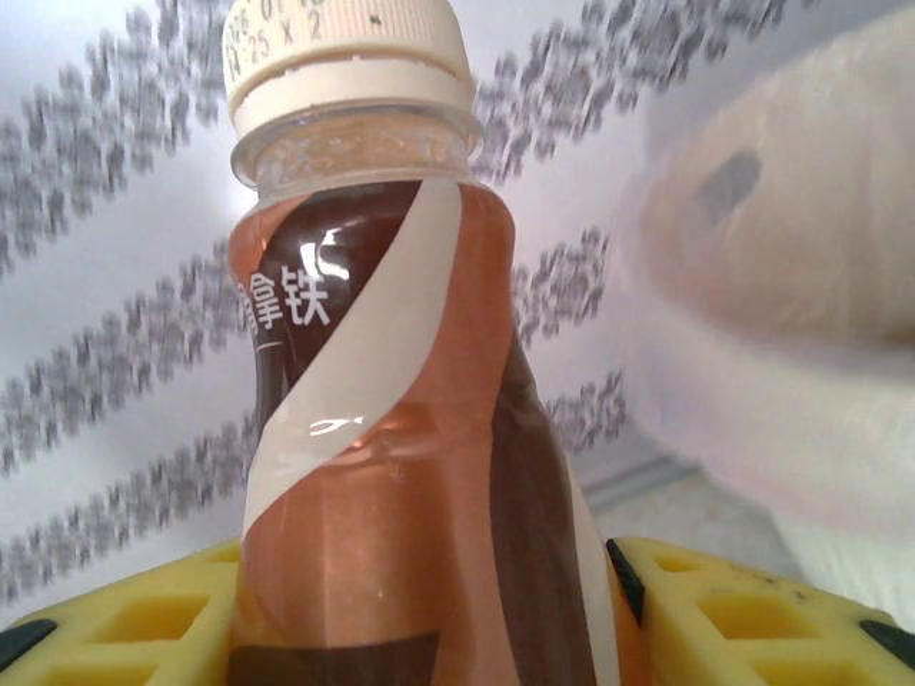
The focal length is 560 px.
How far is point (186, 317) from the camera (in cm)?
44.8
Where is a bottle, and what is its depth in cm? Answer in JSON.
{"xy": [421, 543], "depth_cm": 5.9}
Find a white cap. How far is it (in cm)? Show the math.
Position in the image: (296, 56)
Endpoints: (223, 69), (466, 59)
Size in the image = sqrt((466 - 223)^2 + (69 - 59)^2) = 243 px
Actual size ≈ 3.3 cm
Distance from the camera = focal length * actual size / size in the image = 560 * 3.3 / 243 = 7.6 cm
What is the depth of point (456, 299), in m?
0.07
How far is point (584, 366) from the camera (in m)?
0.48
